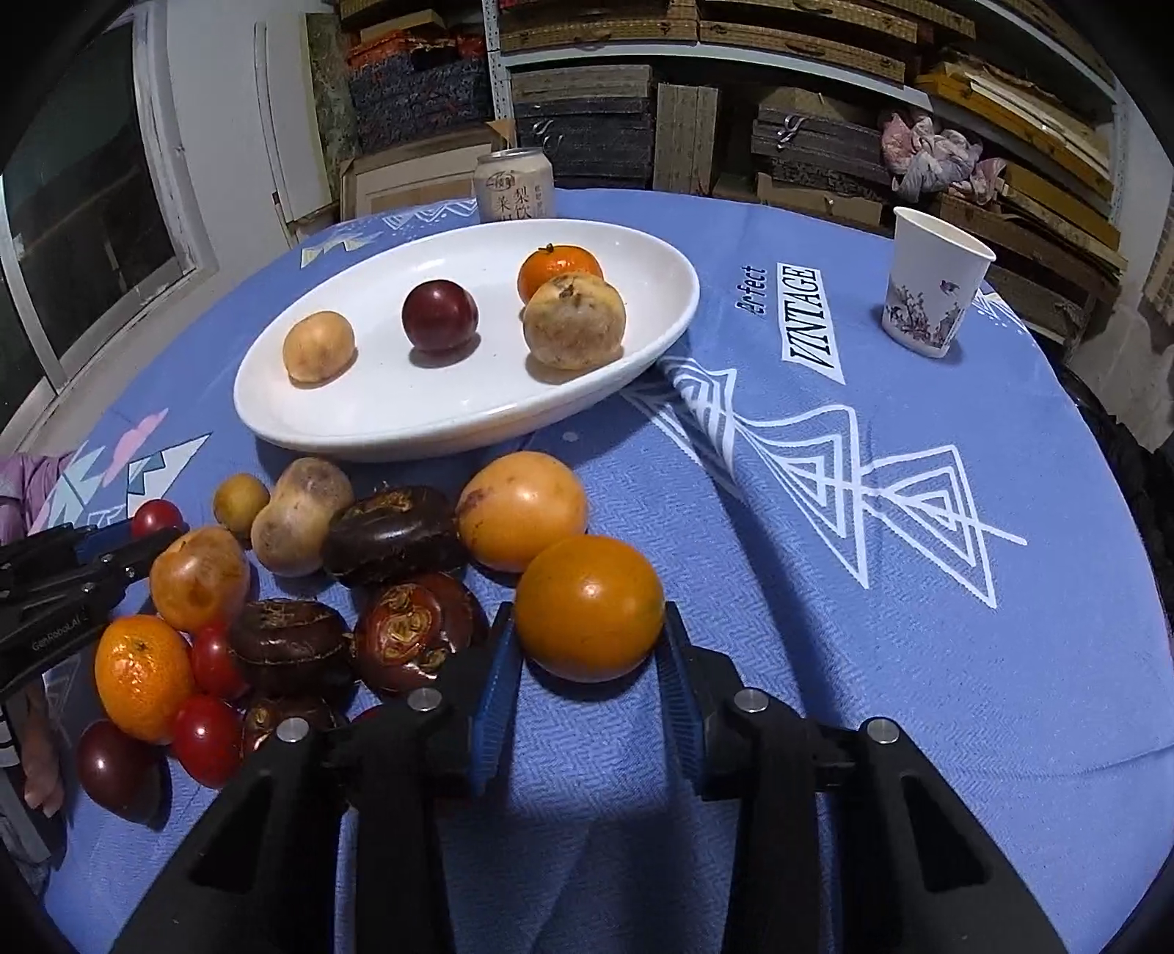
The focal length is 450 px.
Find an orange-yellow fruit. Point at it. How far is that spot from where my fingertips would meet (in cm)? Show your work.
Where the fingertips would meet: pixel (593, 625), depth ≈ 12.9 cm
Orange-yellow fruit: pixel (527, 501), depth ≈ 12.7 cm
Ahead = object depth - fingertip depth = 12.7 - 12.9 = -0.2 cm
Right of the fingertips ≈ -1.9 cm
Down from the fingertips ≈ -3.6 cm
Straight-line distance = √(ahead² + right² + down²) = √((-0.2)² + (-1.9)² + (-3.6)²) = 4.1 cm
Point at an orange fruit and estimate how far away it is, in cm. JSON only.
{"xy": [588, 601], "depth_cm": 9.9}
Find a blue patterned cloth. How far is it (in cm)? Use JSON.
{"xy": [899, 534], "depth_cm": 13.8}
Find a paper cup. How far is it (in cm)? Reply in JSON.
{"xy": [939, 263], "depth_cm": 17.0}
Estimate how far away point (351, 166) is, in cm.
103.6
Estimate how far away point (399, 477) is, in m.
0.169
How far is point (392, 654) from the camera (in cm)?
10.4
